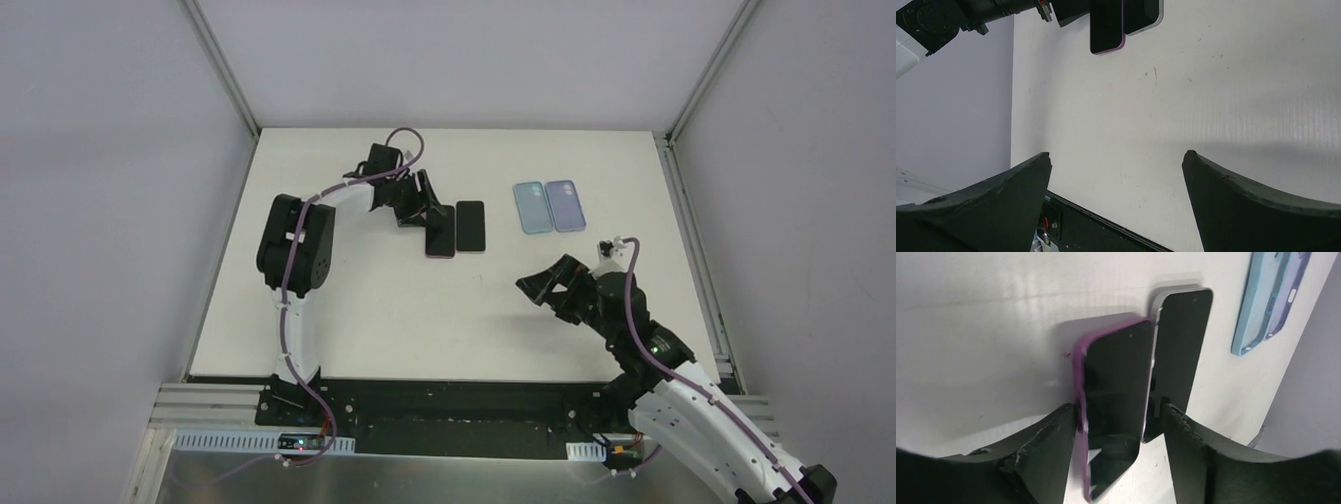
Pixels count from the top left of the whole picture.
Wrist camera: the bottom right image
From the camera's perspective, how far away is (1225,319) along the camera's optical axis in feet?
0.828

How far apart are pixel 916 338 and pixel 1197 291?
176 millimetres

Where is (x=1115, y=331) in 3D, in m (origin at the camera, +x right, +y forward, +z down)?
(-0.004, 0.134, -0.029)

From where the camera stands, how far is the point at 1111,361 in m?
0.142

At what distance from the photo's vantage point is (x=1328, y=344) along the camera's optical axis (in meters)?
0.541

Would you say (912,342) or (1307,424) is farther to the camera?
(1307,424)

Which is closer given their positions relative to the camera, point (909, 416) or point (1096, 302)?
point (909, 416)

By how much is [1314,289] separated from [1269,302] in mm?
254

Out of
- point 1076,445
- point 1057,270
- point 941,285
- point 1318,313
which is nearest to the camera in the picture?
point 941,285

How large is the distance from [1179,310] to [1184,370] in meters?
0.063

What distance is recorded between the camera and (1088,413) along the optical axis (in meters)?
0.146

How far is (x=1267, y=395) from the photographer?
572 millimetres

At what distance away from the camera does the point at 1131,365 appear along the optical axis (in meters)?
0.156

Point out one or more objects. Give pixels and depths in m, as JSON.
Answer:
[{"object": "dark-screened phone", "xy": [1116, 388], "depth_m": 0.155}, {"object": "bare phone", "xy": [1179, 341], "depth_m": 0.194}]

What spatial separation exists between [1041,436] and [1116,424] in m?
0.088

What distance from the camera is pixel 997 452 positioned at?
6.9 cm

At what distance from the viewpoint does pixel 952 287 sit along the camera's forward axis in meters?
0.089

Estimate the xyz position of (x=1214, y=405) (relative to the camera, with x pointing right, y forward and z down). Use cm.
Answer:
(14.0, 34.3, 3.8)
